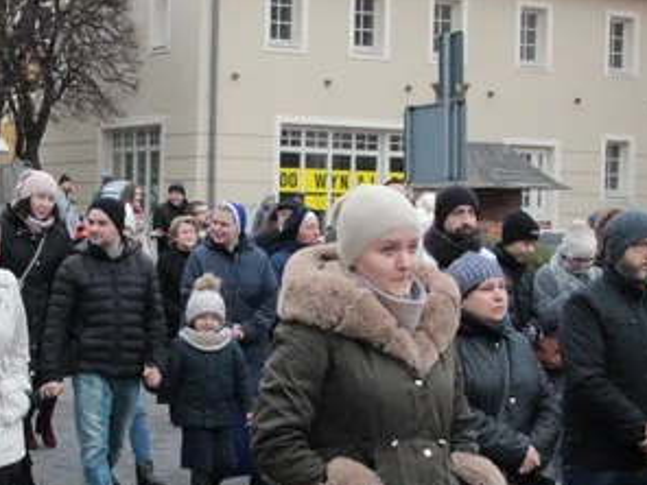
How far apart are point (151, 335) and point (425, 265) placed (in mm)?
5452

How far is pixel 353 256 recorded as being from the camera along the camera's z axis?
15.8ft

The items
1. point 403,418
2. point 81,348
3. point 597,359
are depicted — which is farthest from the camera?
point 81,348

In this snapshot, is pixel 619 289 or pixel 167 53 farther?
pixel 167 53

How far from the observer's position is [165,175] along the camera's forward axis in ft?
127

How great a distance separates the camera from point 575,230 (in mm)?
9374

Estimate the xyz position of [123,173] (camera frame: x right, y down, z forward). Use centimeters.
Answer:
(-496, -171, 4174)

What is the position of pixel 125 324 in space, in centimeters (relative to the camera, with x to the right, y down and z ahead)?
(-118, 49, 1001)

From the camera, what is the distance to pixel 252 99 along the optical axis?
37.8 meters

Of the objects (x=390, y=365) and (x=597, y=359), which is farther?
(x=597, y=359)

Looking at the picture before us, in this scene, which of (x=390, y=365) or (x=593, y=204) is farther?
(x=593, y=204)

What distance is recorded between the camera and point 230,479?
12072 millimetres

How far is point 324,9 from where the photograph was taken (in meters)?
38.6

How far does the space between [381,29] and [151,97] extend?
219 inches

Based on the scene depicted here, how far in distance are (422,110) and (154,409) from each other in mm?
4880

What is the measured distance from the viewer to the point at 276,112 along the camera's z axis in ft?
125

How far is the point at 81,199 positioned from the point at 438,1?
10.7 metres

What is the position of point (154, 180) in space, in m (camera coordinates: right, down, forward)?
(-4.00, -1.47, 39.71)

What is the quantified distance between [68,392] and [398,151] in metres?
23.9

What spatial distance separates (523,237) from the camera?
8279mm

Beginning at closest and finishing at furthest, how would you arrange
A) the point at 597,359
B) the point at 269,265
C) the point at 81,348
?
1. the point at 597,359
2. the point at 81,348
3. the point at 269,265

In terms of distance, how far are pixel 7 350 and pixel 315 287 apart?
3625 millimetres

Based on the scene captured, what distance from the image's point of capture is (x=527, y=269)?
8824 millimetres
